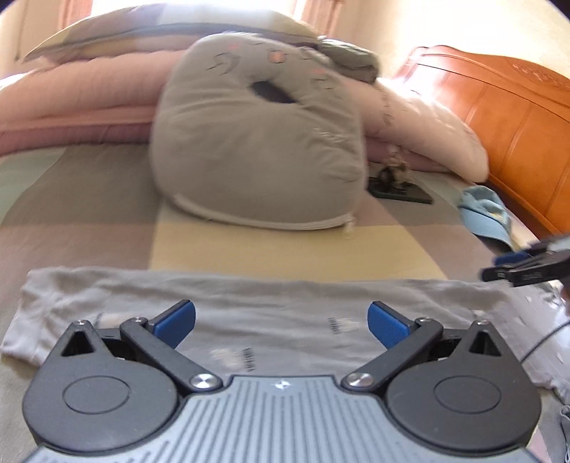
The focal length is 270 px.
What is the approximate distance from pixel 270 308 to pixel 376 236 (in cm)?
20.1

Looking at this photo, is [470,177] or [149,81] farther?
[470,177]

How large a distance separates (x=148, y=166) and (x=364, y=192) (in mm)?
373

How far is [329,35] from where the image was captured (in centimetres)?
166.6

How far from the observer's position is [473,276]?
31.8 centimetres

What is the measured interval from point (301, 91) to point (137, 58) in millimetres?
324

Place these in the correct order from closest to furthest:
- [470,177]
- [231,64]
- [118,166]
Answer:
1. [231,64]
2. [118,166]
3. [470,177]

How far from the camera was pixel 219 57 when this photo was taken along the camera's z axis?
0.310 meters

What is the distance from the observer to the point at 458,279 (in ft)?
1.002

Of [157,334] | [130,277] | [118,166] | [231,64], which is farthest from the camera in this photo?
[118,166]

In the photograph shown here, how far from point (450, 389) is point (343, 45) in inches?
26.22

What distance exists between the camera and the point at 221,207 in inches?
11.25

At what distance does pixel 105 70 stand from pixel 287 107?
356mm

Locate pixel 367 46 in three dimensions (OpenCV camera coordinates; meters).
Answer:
(0.697, -1.592, 1.658)

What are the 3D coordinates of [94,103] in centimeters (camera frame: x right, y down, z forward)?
(-34.9, -25.7, 35.4)

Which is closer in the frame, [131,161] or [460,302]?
[460,302]

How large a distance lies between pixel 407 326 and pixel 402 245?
271mm

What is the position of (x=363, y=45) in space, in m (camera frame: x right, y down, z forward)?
(0.680, -1.627, 1.692)

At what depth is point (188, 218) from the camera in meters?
0.289

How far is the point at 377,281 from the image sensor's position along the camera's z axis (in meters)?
0.276

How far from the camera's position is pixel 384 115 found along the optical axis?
1.673 feet

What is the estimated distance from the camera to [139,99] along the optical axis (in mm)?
379

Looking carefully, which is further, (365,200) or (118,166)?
(365,200)
